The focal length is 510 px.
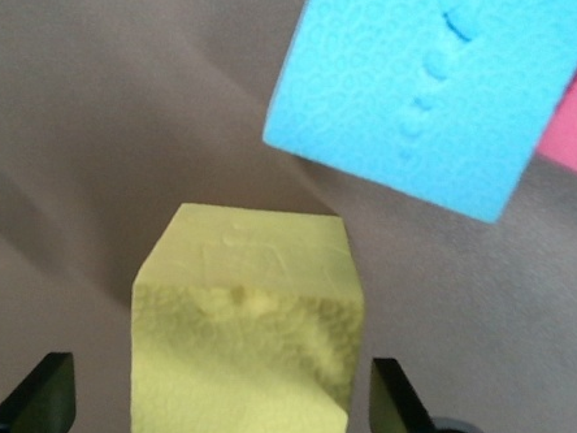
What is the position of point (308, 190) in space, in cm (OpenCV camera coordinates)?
(0.7, -1.0, 18.3)

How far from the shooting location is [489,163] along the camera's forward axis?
116 mm

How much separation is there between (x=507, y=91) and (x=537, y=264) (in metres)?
0.103

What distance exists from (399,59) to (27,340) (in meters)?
0.184

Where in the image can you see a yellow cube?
[247, 362]

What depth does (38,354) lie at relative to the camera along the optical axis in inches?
8.12

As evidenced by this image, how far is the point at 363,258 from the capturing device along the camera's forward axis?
192mm

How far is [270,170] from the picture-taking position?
0.593 feet

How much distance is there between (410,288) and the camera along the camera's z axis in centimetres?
19.6

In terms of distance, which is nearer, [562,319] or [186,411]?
[186,411]

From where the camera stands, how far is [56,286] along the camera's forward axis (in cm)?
19.6

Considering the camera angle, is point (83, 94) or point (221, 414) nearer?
point (221, 414)

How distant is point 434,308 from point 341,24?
0.128 meters

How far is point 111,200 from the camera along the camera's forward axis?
184 millimetres

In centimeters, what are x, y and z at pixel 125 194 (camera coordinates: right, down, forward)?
(-6.1, -0.8, 18.3)

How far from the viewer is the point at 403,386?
0.135 metres

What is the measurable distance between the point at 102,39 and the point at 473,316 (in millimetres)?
170

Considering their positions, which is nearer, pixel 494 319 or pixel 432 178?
pixel 432 178
